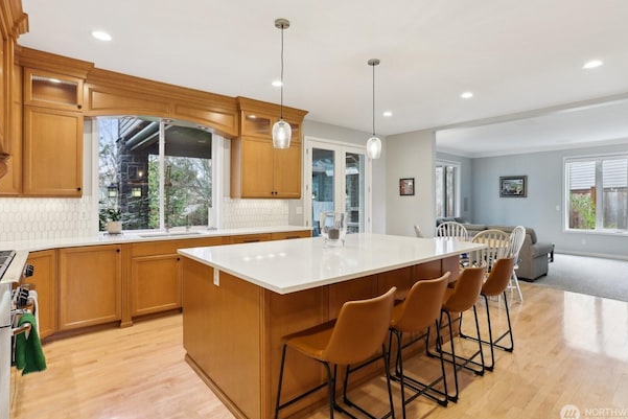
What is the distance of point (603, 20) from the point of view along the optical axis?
7.57 feet

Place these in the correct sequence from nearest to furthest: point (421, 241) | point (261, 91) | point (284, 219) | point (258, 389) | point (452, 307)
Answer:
point (258, 389) → point (452, 307) → point (421, 241) → point (261, 91) → point (284, 219)

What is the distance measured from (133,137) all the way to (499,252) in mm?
4726

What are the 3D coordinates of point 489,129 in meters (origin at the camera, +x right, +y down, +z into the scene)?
(3.40, -1.56, 6.25)

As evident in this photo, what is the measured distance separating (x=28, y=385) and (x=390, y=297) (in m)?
2.56

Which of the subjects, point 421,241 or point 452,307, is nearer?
point 452,307

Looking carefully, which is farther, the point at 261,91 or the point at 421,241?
the point at 261,91

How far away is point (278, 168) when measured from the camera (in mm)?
4653

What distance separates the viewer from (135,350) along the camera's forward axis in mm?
2856

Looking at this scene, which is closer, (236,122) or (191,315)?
(191,315)

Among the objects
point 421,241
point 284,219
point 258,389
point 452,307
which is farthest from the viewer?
point 284,219

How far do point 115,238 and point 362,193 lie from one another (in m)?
4.13

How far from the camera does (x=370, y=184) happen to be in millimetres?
6259

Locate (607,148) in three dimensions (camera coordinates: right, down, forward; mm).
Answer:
(6735, -1391, 7351)

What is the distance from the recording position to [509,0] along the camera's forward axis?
2.10 meters

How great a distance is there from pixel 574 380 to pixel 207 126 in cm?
428

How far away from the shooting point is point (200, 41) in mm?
2731

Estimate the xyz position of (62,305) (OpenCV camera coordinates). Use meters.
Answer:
(-2.27, 0.87, 3.03)

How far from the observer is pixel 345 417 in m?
1.95

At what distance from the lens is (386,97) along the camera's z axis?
415 cm

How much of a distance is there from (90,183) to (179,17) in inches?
85.9

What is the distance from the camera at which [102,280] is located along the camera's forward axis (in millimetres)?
3225

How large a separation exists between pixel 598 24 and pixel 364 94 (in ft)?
7.34
